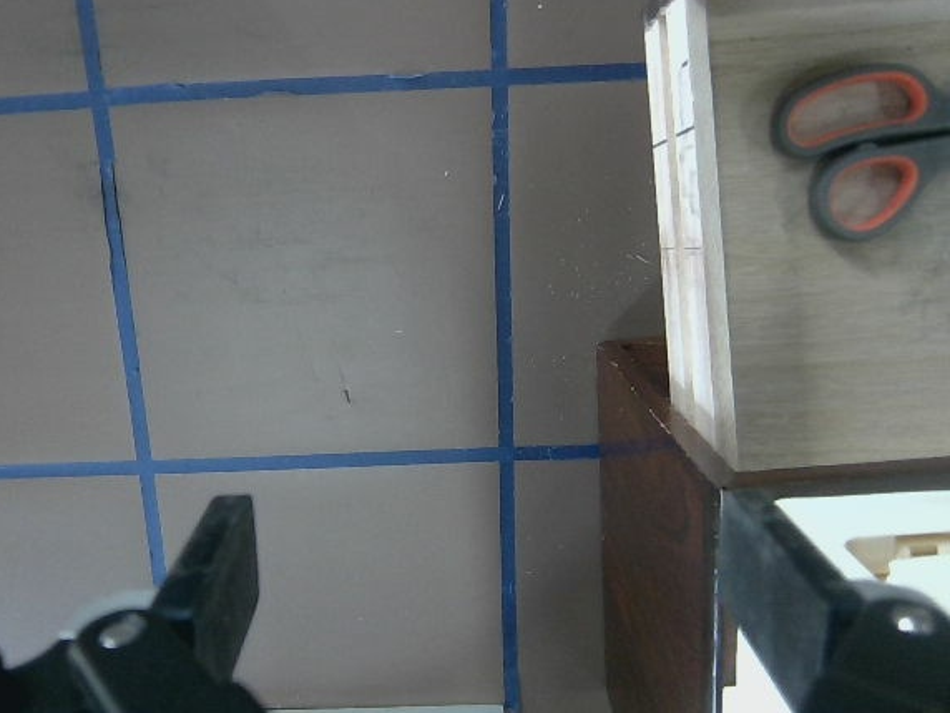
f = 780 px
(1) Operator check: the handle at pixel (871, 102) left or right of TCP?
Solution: Right
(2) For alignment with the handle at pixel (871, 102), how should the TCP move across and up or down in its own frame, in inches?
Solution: 7.3in right, 3.6in up
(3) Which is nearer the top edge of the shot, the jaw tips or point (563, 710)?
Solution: The jaw tips
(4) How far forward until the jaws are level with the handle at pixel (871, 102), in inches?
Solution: Approx. 8.8in
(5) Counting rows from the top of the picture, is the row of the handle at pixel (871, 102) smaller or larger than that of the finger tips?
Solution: Smaller
